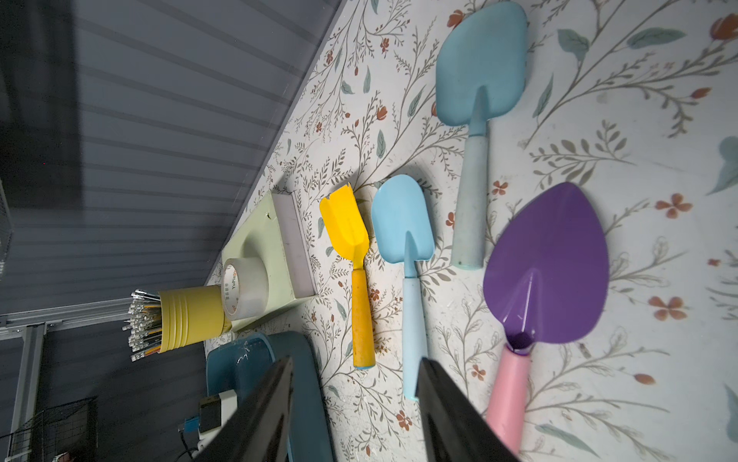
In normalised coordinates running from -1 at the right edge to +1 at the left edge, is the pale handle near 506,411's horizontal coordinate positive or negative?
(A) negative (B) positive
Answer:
(A) negative
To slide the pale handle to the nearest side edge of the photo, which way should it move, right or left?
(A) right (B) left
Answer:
(A) right
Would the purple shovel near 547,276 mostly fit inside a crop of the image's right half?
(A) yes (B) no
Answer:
(A) yes
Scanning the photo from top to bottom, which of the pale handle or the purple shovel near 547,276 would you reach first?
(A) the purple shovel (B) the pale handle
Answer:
(A) the purple shovel
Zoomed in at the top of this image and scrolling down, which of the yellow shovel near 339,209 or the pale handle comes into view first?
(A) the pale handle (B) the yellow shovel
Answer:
(B) the yellow shovel
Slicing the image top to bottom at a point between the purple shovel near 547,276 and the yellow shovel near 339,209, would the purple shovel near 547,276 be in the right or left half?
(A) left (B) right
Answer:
(B) right
